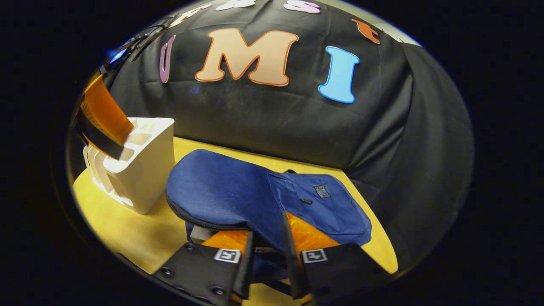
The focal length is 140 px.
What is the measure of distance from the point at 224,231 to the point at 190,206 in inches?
1.59

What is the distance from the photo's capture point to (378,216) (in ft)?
2.010

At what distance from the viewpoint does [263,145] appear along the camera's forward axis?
612mm

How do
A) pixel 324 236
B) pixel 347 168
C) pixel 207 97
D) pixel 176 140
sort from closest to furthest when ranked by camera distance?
pixel 324 236
pixel 207 97
pixel 176 140
pixel 347 168

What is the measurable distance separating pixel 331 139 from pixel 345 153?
0.123 metres

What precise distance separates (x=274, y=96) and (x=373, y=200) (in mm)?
926

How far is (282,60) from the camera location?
40.2 cm

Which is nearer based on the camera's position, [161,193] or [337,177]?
[161,193]

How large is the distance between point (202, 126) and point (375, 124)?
852 mm

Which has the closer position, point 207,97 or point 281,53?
point 281,53

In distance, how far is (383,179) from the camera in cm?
65.2

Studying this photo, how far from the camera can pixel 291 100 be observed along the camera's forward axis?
0.497m

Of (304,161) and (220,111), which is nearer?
(220,111)

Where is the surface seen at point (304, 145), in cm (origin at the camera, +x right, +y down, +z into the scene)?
(13.8, -5.8, 59.7)

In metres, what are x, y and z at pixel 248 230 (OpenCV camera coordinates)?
(-0.021, 0.072, 0.101)

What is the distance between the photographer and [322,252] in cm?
6.0

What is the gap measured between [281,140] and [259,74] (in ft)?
1.089

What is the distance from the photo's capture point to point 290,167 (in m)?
0.593

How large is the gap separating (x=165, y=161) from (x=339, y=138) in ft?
2.178

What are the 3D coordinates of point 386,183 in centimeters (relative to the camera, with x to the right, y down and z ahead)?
(71.4, 19.2, 62.1)

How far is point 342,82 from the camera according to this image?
443mm

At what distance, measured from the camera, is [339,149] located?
0.599 m

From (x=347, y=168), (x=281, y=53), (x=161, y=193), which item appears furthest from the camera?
(x=347, y=168)
